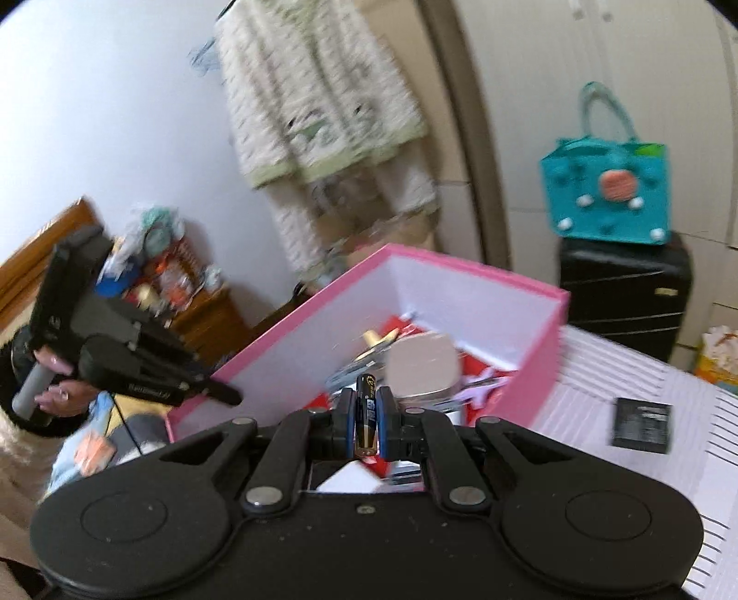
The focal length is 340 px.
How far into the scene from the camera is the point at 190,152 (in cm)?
119.1

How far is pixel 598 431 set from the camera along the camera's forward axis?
9.59 inches

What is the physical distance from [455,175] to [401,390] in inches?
40.65

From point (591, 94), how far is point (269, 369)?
0.904 m

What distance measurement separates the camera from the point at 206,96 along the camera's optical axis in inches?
43.74

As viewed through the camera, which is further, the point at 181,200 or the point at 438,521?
the point at 181,200

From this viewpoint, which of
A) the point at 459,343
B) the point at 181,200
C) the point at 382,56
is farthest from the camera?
the point at 181,200

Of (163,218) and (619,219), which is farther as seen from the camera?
(163,218)

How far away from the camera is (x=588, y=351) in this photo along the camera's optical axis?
31.0 centimetres

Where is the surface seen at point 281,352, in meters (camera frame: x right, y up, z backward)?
(-0.083, -0.032, -0.332)

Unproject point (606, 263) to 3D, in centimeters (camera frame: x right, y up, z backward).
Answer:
(53.6, 12.5, -62.0)

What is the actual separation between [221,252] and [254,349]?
1301mm

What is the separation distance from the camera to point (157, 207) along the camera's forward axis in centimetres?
115.4

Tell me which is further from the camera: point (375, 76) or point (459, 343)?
point (375, 76)

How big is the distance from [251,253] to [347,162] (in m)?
0.809

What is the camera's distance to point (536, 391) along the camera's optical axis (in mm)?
250

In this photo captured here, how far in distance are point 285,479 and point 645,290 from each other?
0.834 m

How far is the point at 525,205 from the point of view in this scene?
0.896 meters

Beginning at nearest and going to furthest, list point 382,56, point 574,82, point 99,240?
point 99,240
point 574,82
point 382,56

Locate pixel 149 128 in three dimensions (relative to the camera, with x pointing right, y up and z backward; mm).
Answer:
(-884, 780, -1036)

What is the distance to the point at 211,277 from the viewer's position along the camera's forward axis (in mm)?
1183

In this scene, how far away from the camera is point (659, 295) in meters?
0.561

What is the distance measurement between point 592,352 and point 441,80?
99.3cm
